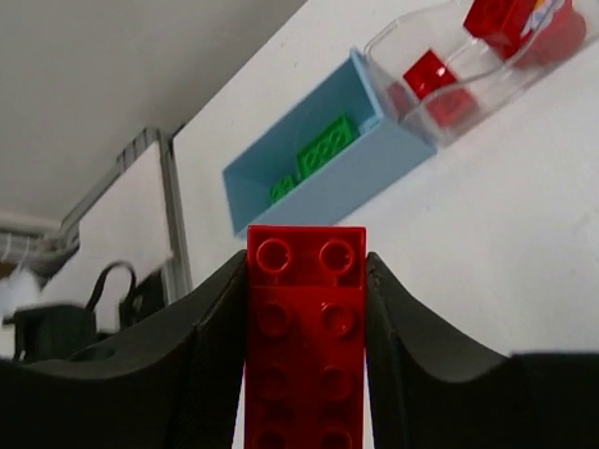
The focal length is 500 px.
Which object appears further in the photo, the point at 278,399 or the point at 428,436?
the point at 278,399

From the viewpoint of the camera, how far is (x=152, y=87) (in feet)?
2.240

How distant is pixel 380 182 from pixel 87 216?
0.577 metres

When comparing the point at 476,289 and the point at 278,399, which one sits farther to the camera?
the point at 476,289

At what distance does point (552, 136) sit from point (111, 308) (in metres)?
0.578

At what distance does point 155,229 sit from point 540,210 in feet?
1.565

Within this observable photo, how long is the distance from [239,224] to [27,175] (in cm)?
49.5

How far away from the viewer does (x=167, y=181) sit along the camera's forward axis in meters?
0.678

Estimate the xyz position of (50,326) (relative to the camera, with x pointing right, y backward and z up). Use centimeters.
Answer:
(-23.8, -49.5, -9.8)

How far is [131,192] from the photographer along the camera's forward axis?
727 millimetres

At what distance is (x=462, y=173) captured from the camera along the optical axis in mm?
368

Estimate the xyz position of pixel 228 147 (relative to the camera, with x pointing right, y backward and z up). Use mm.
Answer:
(-83, -595, 91)

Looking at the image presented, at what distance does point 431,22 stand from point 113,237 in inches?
21.34

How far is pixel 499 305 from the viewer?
32.7 cm

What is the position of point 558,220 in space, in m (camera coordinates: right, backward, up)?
(0.166, -0.311, 0.002)

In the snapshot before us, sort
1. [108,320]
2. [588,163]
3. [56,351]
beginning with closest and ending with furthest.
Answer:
[588,163]
[56,351]
[108,320]

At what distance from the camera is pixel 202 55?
65.3 centimetres

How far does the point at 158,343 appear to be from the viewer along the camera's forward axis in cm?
8.4

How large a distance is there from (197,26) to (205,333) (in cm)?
59.4

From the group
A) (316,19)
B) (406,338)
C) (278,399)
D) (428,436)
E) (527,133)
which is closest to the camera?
(428,436)

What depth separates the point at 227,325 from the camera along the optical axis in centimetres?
10.9

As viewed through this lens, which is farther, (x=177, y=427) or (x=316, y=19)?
(x=316, y=19)

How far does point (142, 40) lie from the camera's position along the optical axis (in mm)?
614
